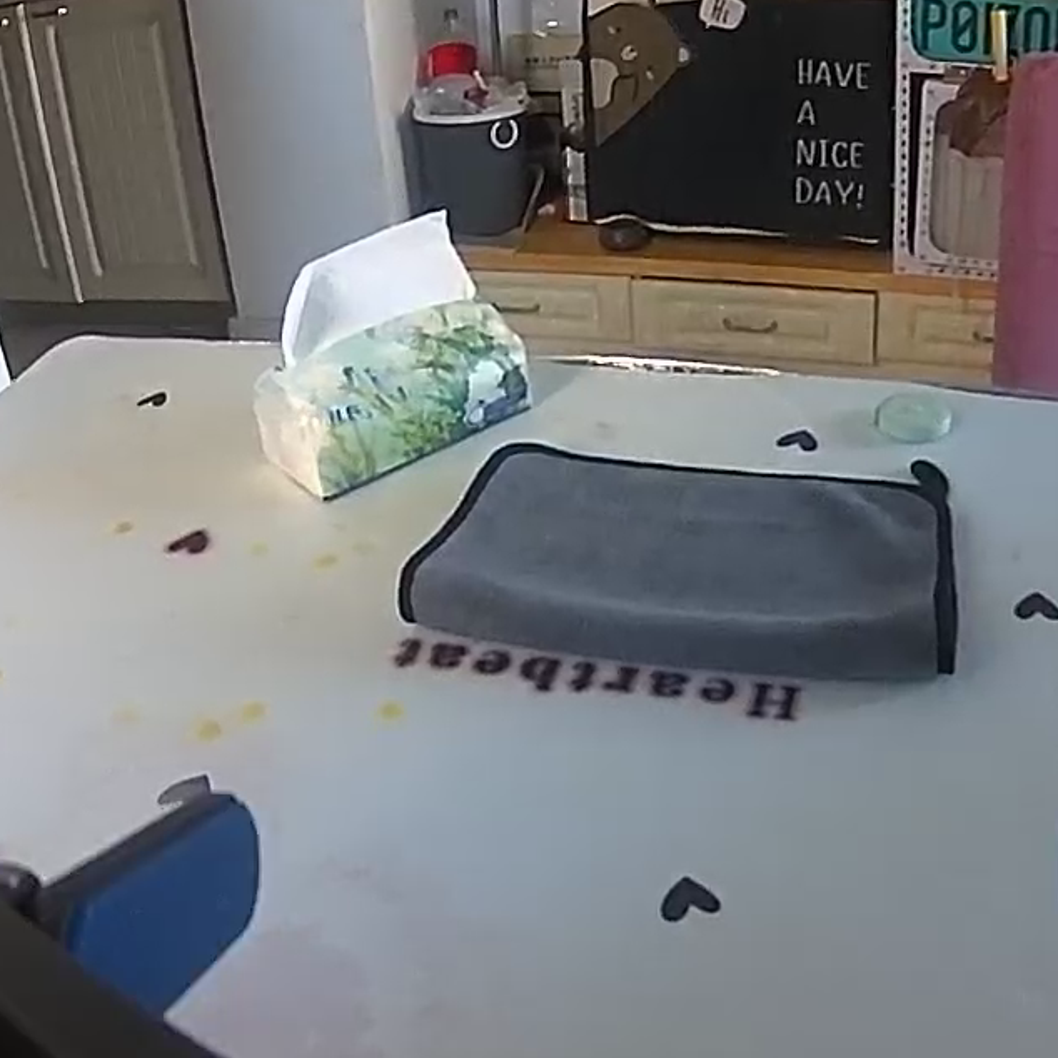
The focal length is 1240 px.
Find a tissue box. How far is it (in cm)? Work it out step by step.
Pixel: (416, 382)
Edge pixels: (264, 452), (515, 336)
Size in the image = √((515 − 264)² + (452 − 336)²) = 277 px
True size ≈ 19.2 cm
Depth = focal length × true size / size in the image = 1240 × 19.2 / 277 = 85.9 cm
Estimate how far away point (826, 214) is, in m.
2.37
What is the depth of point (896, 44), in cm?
213.9
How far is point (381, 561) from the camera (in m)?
0.75
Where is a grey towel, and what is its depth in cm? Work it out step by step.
Pixel: (639, 563)
Edge pixels: (423, 549), (953, 576)
Size in the image = √((953 − 423)² + (576 − 549)²) = 531 px
True size ≈ 30.1 cm
Depth = focal length × true size / size in the image = 1240 × 30.1 / 531 = 70.3 cm
